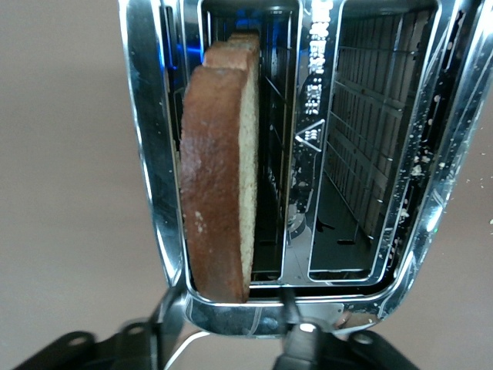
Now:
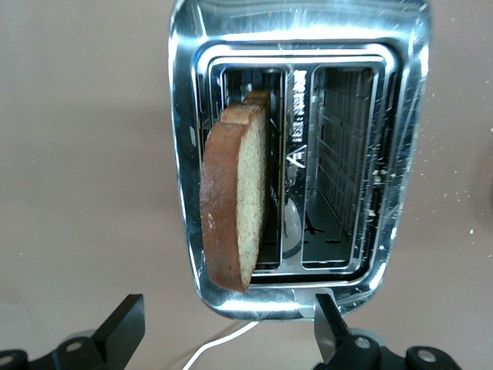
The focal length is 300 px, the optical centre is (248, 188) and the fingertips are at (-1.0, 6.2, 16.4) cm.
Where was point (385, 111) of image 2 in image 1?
[441, 71]
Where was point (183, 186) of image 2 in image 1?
[149, 173]
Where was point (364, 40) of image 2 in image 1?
out of view
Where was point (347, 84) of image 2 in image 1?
[376, 36]
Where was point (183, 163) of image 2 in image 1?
[147, 142]
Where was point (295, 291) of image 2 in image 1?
[300, 307]
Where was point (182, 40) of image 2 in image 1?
out of view
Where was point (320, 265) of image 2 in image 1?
[331, 275]
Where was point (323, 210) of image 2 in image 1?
[331, 199]
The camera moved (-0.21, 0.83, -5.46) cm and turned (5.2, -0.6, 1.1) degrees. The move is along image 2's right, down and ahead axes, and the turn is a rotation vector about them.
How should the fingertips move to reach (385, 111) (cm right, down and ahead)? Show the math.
Same point in image 1: (441, 71)
Lens distortion: small
Corrected for the turn = (441, 71) rotated by (-5.2, 0.6, -1.1) degrees = (437, 97)
Disparity in x = 437 - 385 = 52 px
Pixels from centre = 437 - 248 = 189 px
Depth = (focal length * move right - pixels from centre * move ahead) / disparity = (300 * (-0.21) - 189 * (-5.46)) / 52 = (-63 - (-1031.94)) / 52 = 968.94 / 52 = 18.6 cm
Right of the camera = (x - centre x) * depth / focal length = (385 - 248) * 18.6 / 300 = 8.5 cm
Down from the camera = (y - centre y) * depth / focal length = (111 - 188) * 18.6 / 300 = -4.8 cm
Offset = (right, down, depth) - fingertips = (8.5, -4.8, 18.6) - (-1.0, 6.2, 16.4) = (9.5, -11.0, 2.2) cm
Would closing now pinch that exact spot? no
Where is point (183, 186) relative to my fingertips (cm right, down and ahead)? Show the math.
Same point in image 1: (149, 173)
Lens distortion: small
Corrected for the turn = (149, 173) rotated by (-5.2, 0.6, -1.1) degrees = (152, 202)
Disparity in x = 152 - 183 = -31 px
Pixels from centre = 152 - 248 = -96 px
Depth = (focal length * move right - pixels from centre * move ahead) / disparity = (300 * (-0.21) - (-96) * (-5.46)) / (-31) = (-63 - 524.16) / (-31) = -587.16 / (-31) = 18.9 cm
Right of the camera = (x - centre x) * depth / focal length = (183 - 248) * 18.9 / 300 = -4.1 cm
Down from the camera = (y - centre y) * depth / focal length = (186 - 188) * 18.9 / 300 = -0.1 cm
Offset = (right, down, depth) - fingertips = (-4.1, -0.1, 18.9) - (-1.0, 6.2, 16.4) = (-3.1, -6.3, 2.5) cm
Would closing now pinch that exact spot? no
